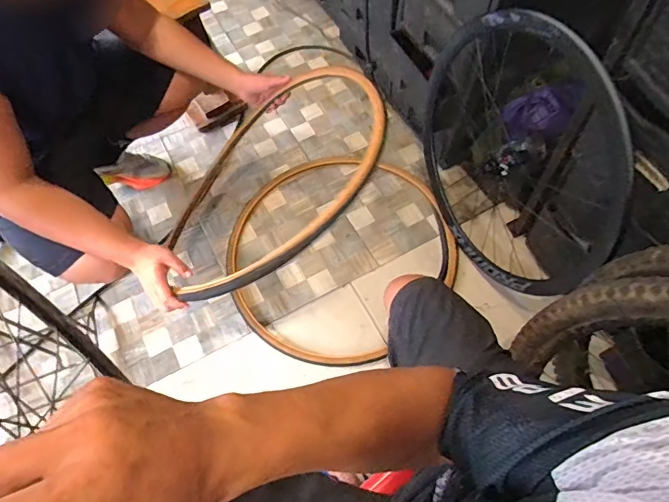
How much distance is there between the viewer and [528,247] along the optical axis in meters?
1.198

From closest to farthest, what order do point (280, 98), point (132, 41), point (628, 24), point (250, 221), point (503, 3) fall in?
point (628, 24)
point (503, 3)
point (132, 41)
point (280, 98)
point (250, 221)

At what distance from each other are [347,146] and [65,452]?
1.390 m

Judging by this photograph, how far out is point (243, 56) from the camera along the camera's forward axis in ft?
5.888

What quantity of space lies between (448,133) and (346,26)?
2.262ft

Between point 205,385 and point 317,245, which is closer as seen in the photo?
point 205,385

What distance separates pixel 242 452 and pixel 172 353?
3.365ft

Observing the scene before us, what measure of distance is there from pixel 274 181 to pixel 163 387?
0.677 m

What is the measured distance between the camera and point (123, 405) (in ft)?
0.771

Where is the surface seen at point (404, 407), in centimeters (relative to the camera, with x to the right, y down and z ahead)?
(5.3, 11.8, 35.4)

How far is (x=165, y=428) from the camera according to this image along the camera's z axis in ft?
0.789

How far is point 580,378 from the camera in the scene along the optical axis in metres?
0.992

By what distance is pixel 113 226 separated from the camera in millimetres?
932

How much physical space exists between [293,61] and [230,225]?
72.0 cm

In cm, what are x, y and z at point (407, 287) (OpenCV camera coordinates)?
(12.1, 6.0, 77.2)

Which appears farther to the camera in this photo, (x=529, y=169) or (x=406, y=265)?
(x=406, y=265)

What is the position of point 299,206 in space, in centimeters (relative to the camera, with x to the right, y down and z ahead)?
(-10.6, -13.3, 139.8)

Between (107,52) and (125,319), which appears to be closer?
(107,52)

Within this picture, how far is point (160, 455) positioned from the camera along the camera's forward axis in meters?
0.224

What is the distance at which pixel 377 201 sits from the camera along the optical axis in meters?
1.395

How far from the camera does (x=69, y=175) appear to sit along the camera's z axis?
1046 millimetres

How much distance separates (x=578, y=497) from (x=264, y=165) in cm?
140.5

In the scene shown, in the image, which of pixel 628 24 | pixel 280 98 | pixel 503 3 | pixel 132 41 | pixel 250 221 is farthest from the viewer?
pixel 250 221
